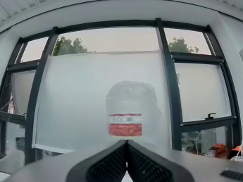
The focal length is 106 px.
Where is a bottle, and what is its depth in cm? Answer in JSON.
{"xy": [127, 110], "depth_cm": 46.8}
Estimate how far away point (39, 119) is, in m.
1.105
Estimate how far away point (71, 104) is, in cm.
114.5
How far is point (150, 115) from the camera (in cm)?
47.5
